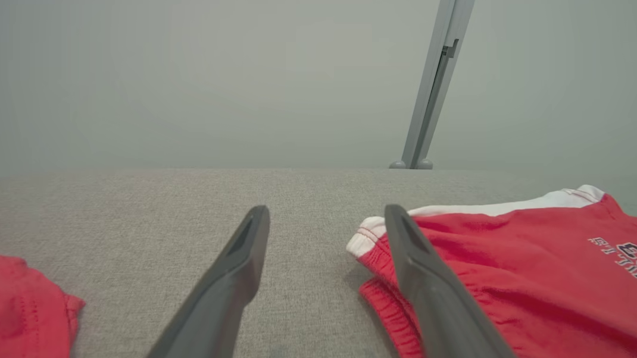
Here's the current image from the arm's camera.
(1) Estimate the camera's range to the spot at x=505, y=224. (in cm) A rough figure will do.
Solution: 22
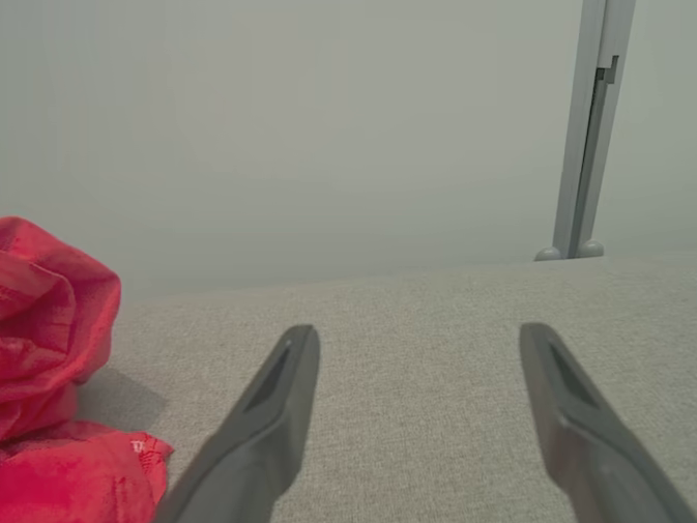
(2) Estimate the camera's range to the spot at x=495, y=49. (in cm) A rough figure will do.
Solution: 62
